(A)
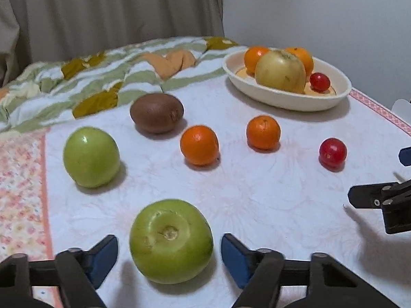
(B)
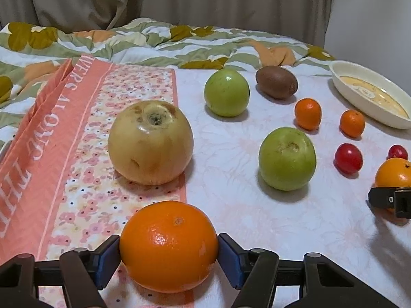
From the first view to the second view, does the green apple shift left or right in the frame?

right

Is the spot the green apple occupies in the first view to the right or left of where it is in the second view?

left

